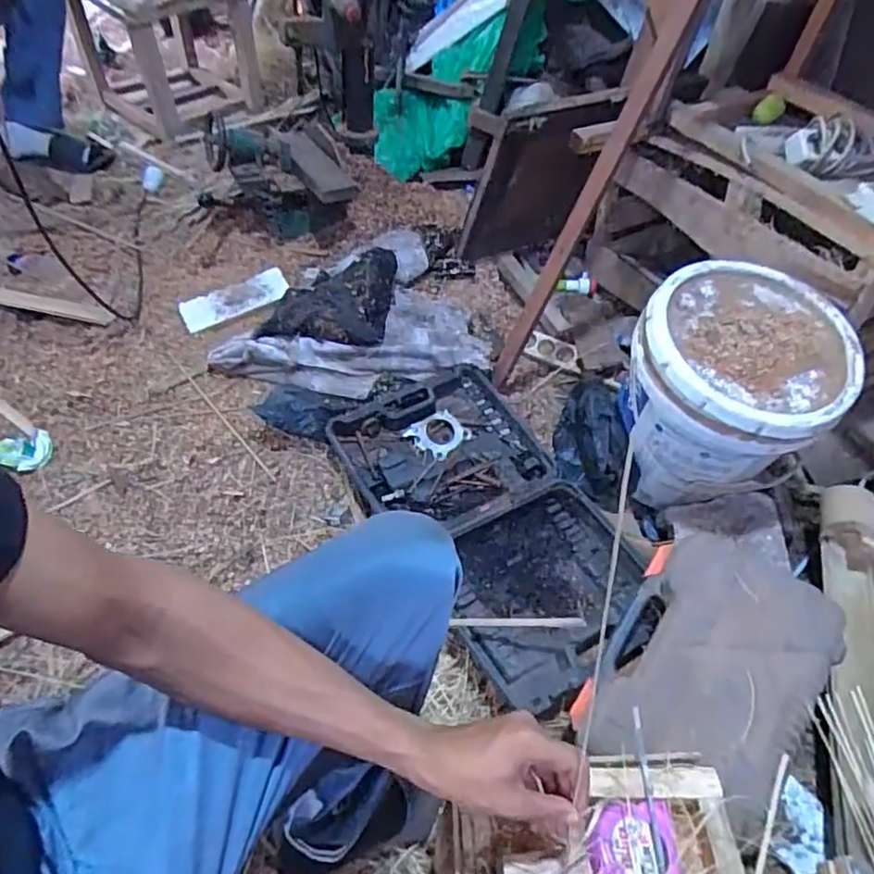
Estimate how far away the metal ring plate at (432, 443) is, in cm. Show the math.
Edge pixels: (418, 450), (455, 417)
Real span ≈ 8.8 cm
Span in the image = sqrt((455 - 418)^2 + (450 - 417)^2) = 50 px
Focal length ≈ 630 px
Distance = focal length * real span / span in the image = 630 * 8.8 / 50 = 110.9 cm
